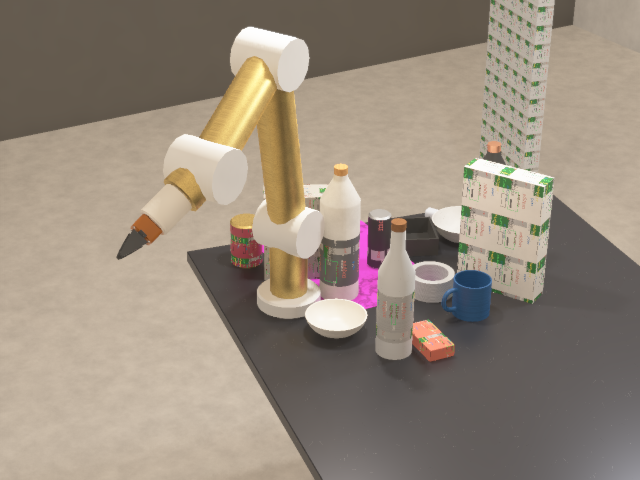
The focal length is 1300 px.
**I'd like to know the distance between the bowl located at (336,317) and the tray located at (421,237). I need it in m. Number only.**
0.4

**Estimate the true distance between the bottle located at (340,238) and point (443,193). I need it in m. Number only.**
2.7

**Point (65,15) is less than 2.5 m from camera, true?**
No.

**Depth of the tray located at (421,237) from the viewer (m)? Number only.**
3.2

